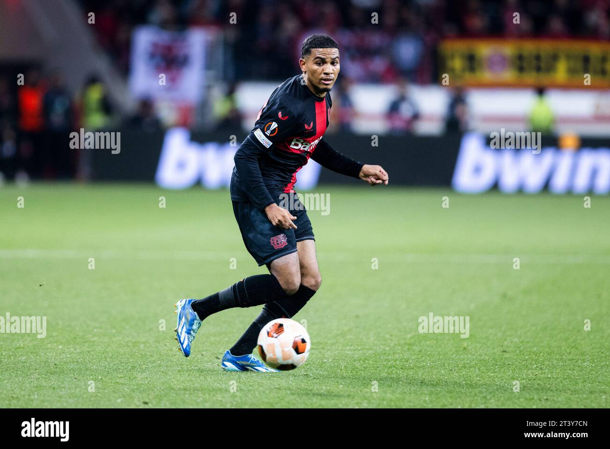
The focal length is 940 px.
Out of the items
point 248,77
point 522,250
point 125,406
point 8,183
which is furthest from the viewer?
point 248,77

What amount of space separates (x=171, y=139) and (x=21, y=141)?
418 cm

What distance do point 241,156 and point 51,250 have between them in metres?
6.39

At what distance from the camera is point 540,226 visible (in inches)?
566

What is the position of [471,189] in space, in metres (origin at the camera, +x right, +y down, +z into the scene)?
(3.56, -0.75, 19.99)

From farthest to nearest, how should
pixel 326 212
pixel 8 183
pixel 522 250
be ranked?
pixel 8 183 > pixel 326 212 > pixel 522 250

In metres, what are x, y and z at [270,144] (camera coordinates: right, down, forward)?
(-0.21, -0.49, 5.74)

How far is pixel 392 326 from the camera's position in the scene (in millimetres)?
7566

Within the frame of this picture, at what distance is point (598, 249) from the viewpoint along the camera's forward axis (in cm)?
1203

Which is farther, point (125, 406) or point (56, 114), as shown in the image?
point (56, 114)

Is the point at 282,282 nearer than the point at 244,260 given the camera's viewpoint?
Yes

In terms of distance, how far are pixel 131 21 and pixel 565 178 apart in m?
13.4

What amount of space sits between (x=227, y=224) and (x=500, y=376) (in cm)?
911

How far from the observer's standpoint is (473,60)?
81.9 feet

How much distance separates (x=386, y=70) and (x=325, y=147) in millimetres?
19279

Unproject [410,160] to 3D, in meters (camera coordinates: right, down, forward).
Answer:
(2.31, -1.39, 20.47)

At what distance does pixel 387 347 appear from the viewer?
266 inches

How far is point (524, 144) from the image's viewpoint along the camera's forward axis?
20.0 meters

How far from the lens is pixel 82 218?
15.1m

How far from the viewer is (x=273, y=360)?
5.69m

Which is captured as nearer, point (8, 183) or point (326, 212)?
point (326, 212)

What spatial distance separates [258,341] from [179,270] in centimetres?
452

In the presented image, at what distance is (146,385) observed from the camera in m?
5.45
